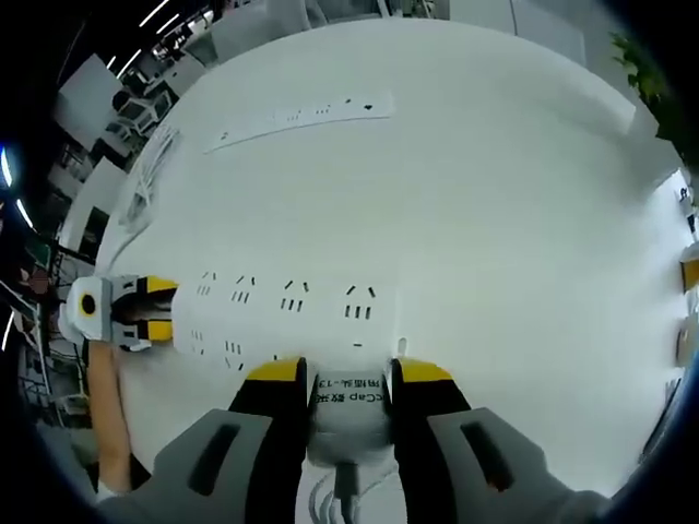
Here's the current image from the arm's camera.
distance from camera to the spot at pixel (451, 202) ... 18 centimeters
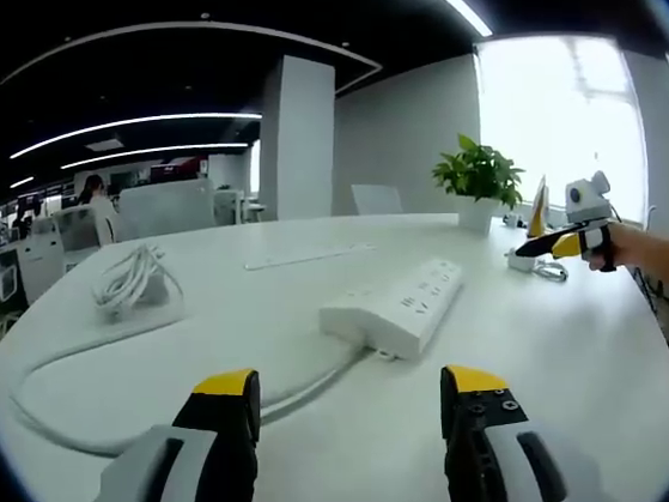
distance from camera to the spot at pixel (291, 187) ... 272 centimeters
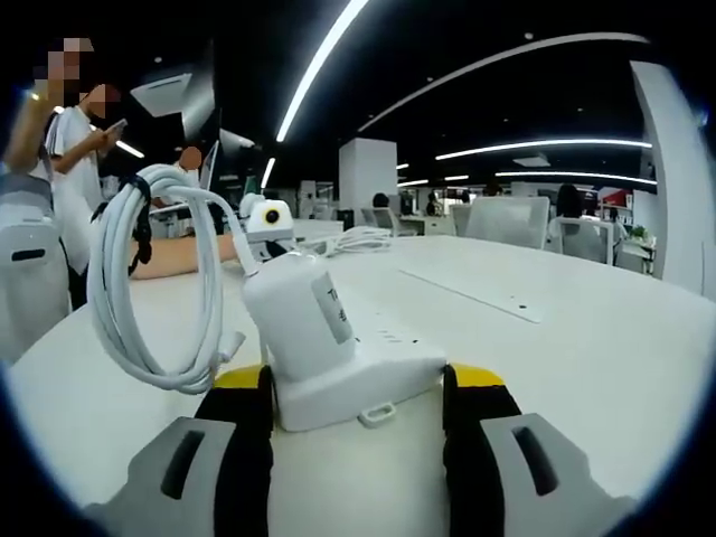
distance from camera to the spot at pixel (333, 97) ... 313 centimeters
